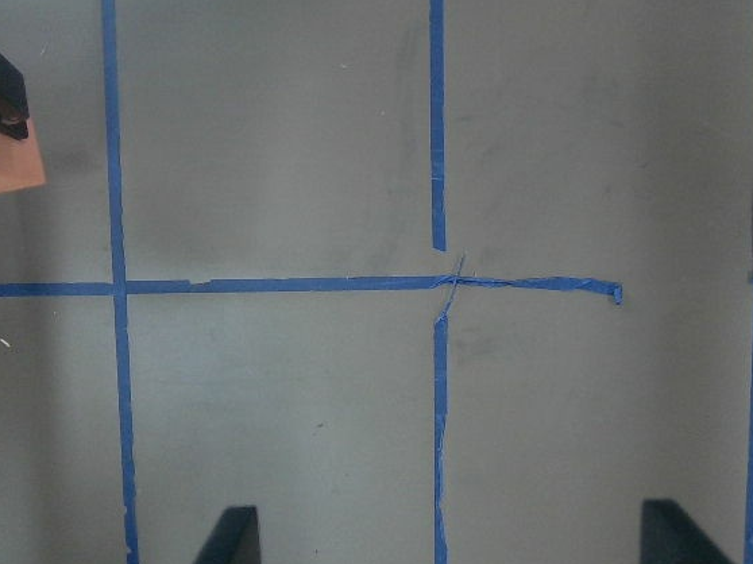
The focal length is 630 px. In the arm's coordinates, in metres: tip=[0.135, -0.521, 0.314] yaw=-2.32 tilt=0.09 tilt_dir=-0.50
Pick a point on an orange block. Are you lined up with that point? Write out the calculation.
Orange block: pixel (2, 165)
Where the gripper would land: (429, 362)
Gap right in the image: about -0.255 m
Gap up in the image: about 0.137 m
Image right, in the arm's axes = (cos(yaw), sin(yaw)) = (cos(-2.32), sin(-2.32)) = (-0.681, -0.732)
Image up, in the arm's axes = (-sin(yaw), cos(yaw)) = (0.732, -0.681)
Move = gap right * image right + gap up * image up = -0.255 * (-0.681, -0.732) + 0.137 * (0.732, -0.681) = (0.274, 0.093) m
New position = tip + move = (0.135, -0.521) + (0.274, 0.093) = (0.409, -0.428) m
Length of the move = sqrt(0.274^2 + 0.093^2) = 0.289 m
Lined up (within 0.02 m)? 0.289 >= 0.02, so no
